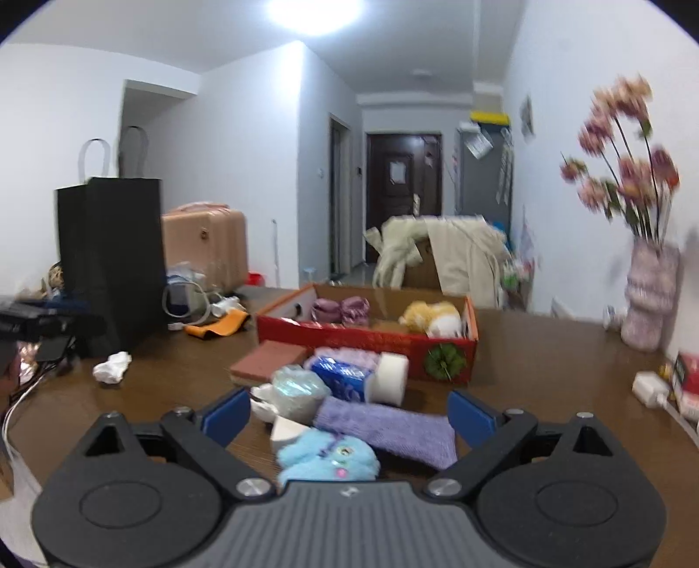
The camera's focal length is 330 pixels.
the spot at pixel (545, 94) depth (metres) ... 1.30
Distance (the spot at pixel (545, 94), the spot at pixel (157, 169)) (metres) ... 4.04
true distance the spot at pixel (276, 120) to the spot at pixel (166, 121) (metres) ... 1.64
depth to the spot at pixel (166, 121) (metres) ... 2.95
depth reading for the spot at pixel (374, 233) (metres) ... 1.35
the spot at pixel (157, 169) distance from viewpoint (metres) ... 3.19
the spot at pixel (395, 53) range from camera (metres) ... 2.63
